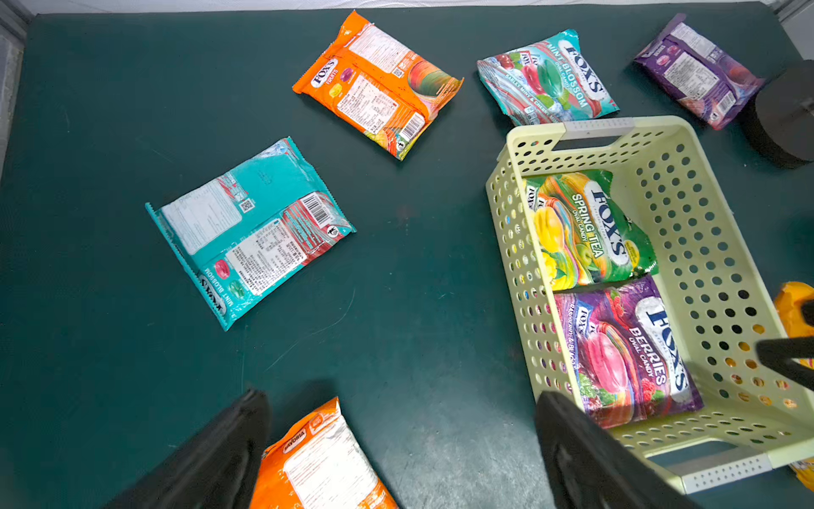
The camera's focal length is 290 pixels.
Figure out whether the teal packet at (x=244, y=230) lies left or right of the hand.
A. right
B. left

B. left

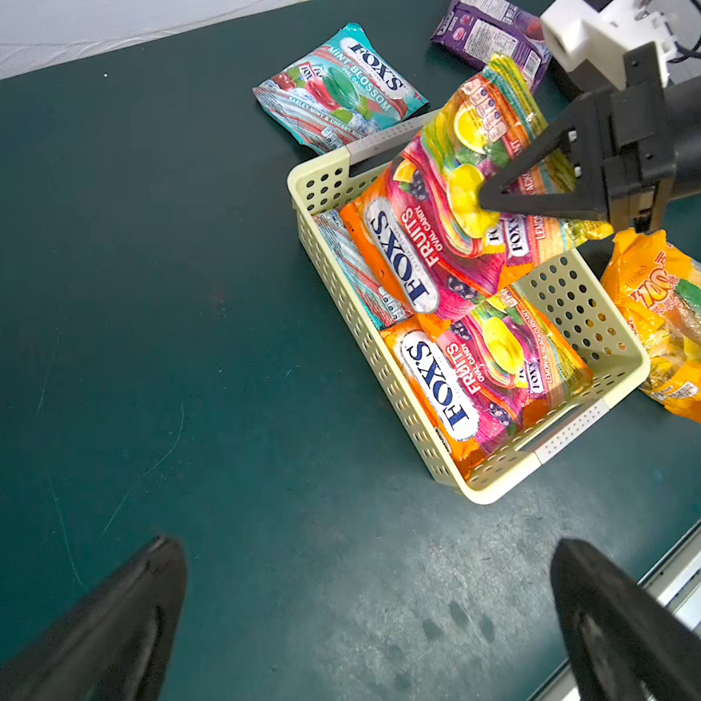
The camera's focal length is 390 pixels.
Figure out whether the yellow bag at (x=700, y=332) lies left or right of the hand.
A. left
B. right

B. right

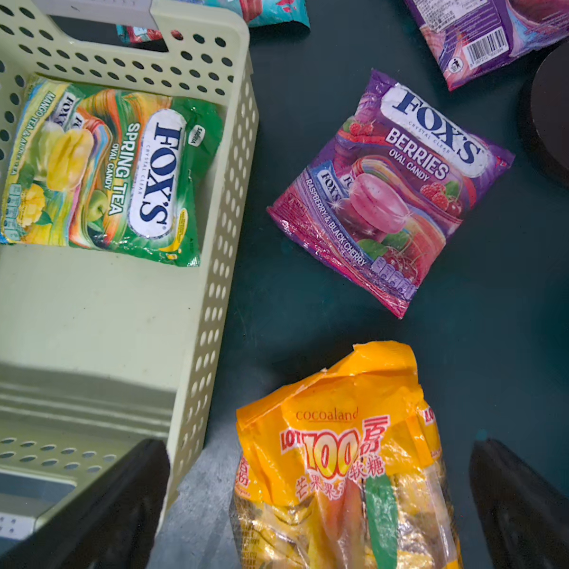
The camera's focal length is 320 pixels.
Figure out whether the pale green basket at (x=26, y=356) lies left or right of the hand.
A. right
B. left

B. left

